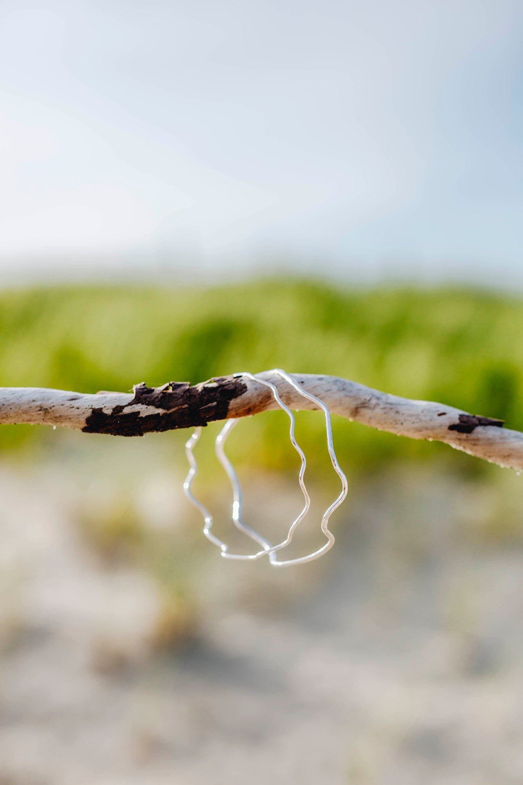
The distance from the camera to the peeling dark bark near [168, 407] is 0.151 m.
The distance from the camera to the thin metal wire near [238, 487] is 0.187 m.
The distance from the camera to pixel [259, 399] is 0.156 m.
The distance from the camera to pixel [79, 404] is 0.149 m.
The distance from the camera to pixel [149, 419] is 0.150 m.
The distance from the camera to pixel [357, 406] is 0.161 m.
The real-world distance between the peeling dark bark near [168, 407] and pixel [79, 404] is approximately 0.021 m.
